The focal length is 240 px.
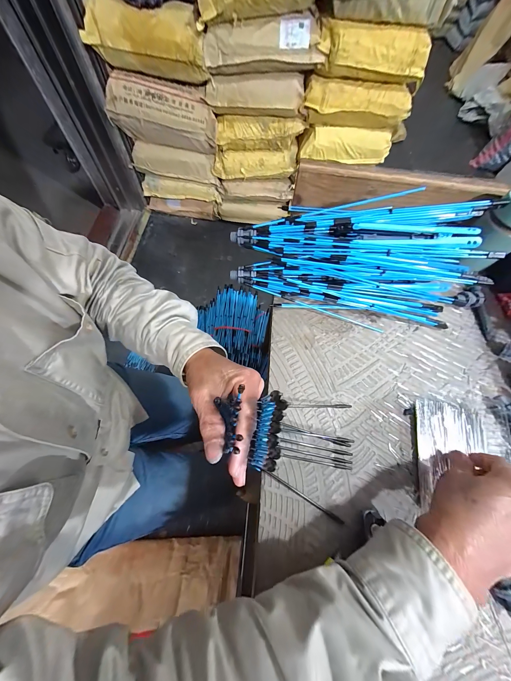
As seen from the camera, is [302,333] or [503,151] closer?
[302,333]

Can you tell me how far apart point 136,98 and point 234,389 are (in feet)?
4.364

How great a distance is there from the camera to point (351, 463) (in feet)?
0.886

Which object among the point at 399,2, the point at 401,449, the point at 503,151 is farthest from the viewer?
the point at 503,151

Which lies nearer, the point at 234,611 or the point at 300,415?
the point at 234,611

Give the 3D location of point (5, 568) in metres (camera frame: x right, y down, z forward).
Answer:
(-0.150, 0.137, 0.141)

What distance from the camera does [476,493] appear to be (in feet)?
0.623

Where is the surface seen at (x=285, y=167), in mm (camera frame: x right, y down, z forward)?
(146, -845, 1150)

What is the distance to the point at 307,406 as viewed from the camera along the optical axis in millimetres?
294

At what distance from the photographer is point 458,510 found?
185 mm

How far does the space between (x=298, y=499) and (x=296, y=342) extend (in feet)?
0.607

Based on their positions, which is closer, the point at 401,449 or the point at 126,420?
the point at 401,449

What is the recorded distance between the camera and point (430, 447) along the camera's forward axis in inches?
11.00

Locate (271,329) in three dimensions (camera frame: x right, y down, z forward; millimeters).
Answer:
(23, -15, 336)

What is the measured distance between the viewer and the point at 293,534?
0.241 metres

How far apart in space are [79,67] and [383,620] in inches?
61.22

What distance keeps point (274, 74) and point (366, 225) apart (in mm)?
1023

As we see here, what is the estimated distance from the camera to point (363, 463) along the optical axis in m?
0.272

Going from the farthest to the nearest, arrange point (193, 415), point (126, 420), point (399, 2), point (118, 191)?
point (118, 191) > point (399, 2) > point (193, 415) > point (126, 420)

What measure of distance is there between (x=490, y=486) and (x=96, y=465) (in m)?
0.443

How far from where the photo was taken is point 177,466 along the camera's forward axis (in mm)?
461

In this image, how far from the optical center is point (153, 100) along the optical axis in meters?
0.953

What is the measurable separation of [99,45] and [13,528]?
4.533 ft
